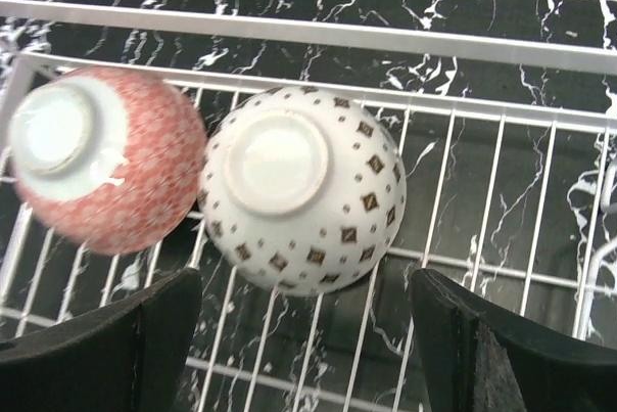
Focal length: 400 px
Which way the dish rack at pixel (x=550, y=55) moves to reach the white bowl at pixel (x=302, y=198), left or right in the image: left.
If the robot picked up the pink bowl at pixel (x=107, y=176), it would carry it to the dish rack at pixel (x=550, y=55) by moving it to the right in the frame.
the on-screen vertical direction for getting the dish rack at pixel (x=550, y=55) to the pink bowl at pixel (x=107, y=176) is down
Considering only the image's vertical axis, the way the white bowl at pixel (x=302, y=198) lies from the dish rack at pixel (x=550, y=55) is down.
